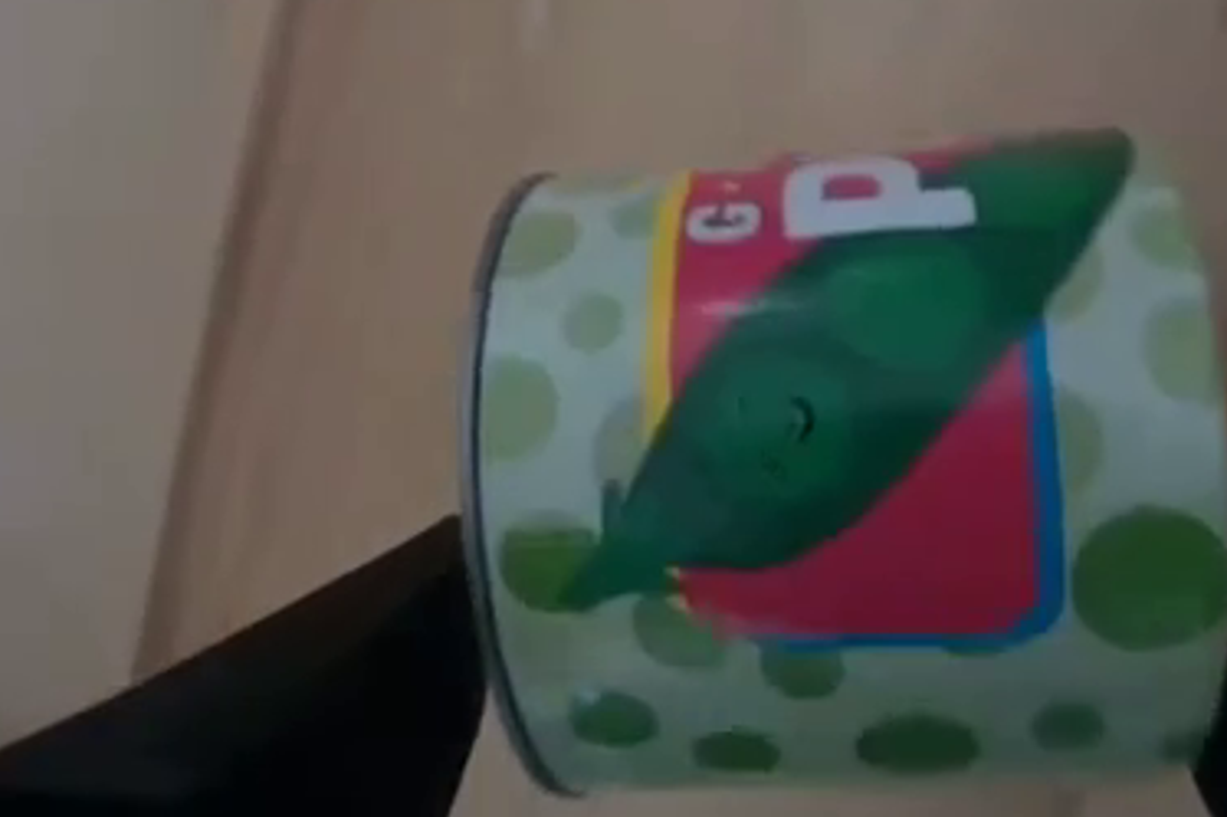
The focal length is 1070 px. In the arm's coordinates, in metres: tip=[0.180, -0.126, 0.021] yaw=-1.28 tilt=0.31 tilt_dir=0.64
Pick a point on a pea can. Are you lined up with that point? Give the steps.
Pea can: at (854, 464)
Where the gripper would land: (836, 578)
Gap right in the image ~ 0.002 m
Gap up in the image ~ 0.016 m
Image right, in the arm's axes = (cos(yaw), sin(yaw)) = (cos(-1.28), sin(-1.28)) = (0.287, -0.958)
Image up, in the arm's axes = (-sin(yaw), cos(yaw)) = (0.958, 0.287)
Move = gap right * image right + gap up * image up = 0.002 * (0.287, -0.958) + 0.016 * (0.958, 0.287) = (0.016, 0.003) m
Target = tip + move = (0.180, -0.126) + (0.016, 0.003) = (0.196, -0.123) m
Length of the move = sqrt(0.016**2 + 0.003**2) = 0.016 m
Lined up (within 0.02 m)? 0.016 < 0.02, so yes
